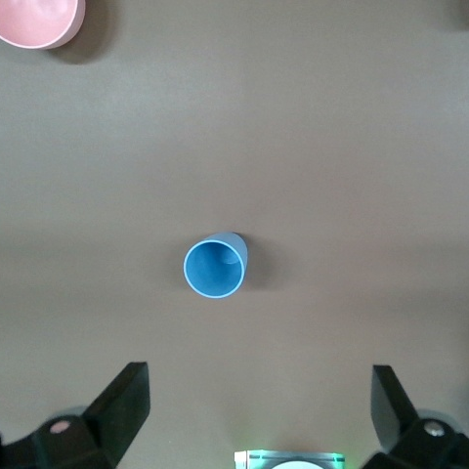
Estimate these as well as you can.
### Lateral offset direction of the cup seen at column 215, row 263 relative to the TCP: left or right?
Left

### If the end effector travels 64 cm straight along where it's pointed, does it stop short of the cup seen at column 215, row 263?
No

